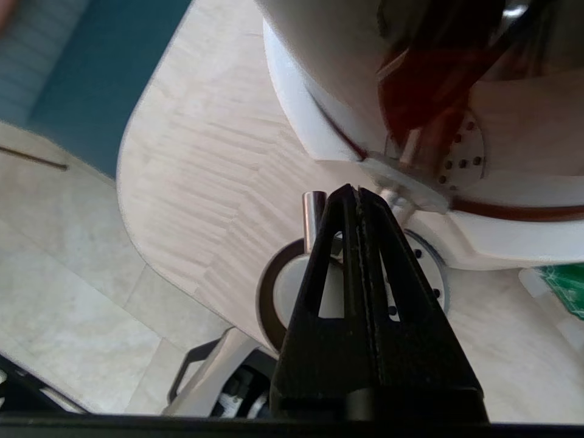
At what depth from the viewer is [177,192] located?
1.496 feet

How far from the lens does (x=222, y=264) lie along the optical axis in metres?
0.426

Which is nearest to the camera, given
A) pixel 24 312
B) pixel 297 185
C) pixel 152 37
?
pixel 297 185

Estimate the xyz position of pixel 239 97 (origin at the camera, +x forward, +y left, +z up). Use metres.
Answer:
(0.446, 0.059, 0.137)

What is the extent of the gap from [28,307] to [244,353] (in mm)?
1037

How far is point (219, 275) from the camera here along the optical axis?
426 mm

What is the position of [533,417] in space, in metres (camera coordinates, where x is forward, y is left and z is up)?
(0.310, -0.201, -0.165)

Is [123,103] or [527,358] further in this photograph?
[123,103]

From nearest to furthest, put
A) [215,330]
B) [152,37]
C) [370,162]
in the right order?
[370,162]
[152,37]
[215,330]

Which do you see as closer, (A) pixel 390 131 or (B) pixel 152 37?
(A) pixel 390 131

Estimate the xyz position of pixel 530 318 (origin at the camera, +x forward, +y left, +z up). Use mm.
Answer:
(320, -204, -85)

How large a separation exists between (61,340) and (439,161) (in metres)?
1.647

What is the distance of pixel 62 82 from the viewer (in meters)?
0.962

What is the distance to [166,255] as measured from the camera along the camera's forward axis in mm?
451

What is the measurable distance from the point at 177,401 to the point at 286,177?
787mm

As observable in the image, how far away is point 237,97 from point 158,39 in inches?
21.75

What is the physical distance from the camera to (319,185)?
0.400 meters

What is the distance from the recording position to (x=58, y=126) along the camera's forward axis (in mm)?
947

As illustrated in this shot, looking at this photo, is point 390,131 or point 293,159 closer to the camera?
point 390,131

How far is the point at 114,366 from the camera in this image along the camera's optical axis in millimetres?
1342

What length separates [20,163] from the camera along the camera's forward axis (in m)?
1.615

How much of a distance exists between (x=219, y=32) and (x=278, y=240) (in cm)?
25.8

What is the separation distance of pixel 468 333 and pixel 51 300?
5.103 feet
